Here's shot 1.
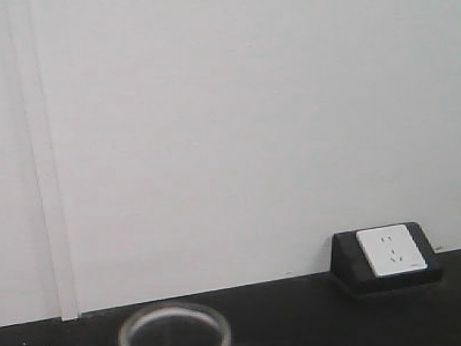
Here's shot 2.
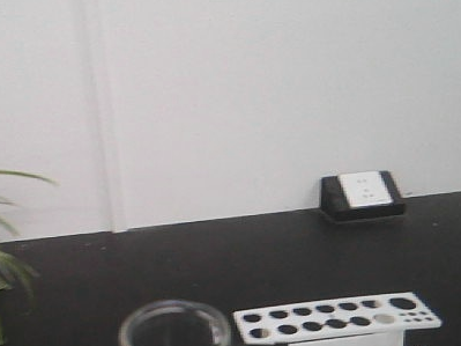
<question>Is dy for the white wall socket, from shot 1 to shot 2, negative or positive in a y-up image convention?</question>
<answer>Positive.</answer>
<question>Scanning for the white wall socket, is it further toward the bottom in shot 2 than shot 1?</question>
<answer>No.</answer>
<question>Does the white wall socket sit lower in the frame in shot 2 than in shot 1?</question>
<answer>No.</answer>
